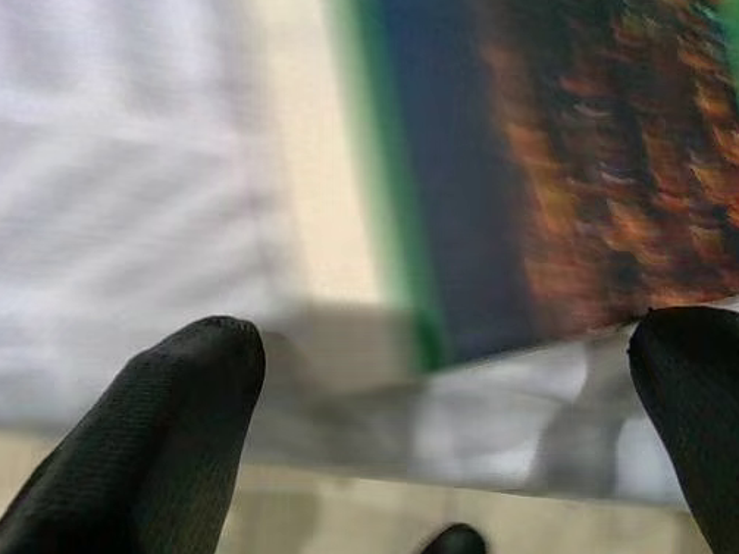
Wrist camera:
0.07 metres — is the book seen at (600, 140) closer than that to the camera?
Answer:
No.
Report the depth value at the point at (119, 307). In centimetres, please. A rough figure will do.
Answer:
Approx. 10 centimetres.
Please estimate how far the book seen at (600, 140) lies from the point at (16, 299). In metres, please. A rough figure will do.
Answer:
Approx. 0.10 metres.
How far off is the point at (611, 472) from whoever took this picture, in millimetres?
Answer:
Approx. 118 millimetres.
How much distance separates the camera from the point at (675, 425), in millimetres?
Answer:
Approx. 84 millimetres.
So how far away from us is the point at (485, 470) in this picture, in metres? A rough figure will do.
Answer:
Approx. 0.12 metres.
